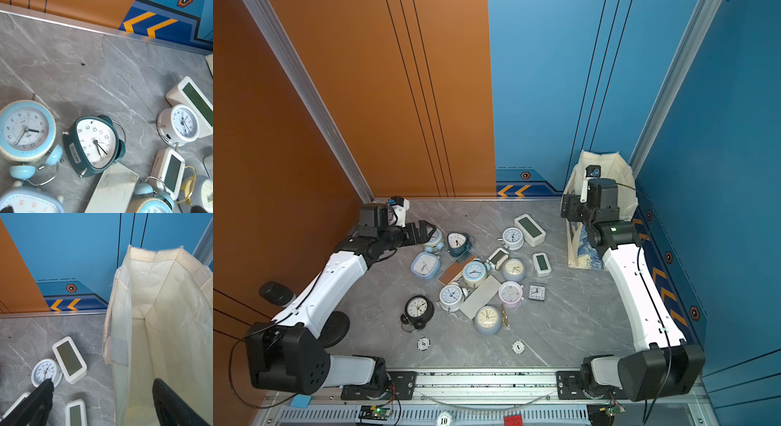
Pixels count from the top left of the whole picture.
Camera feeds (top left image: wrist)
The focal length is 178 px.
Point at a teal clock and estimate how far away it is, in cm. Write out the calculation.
Pixel: (93, 146)
Opposite edges: (79, 118), (105, 169)
Apparent size = sqrt((105 - 79)**2 + (169 - 118)**2) = 57 px
Real size ~ 8.7 cm
Distance from the camera = focal length * real size / apparent size = 178 * 8.7 / 57 = 27.2 cm
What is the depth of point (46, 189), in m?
0.279
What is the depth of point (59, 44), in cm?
38.3
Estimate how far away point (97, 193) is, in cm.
28.9
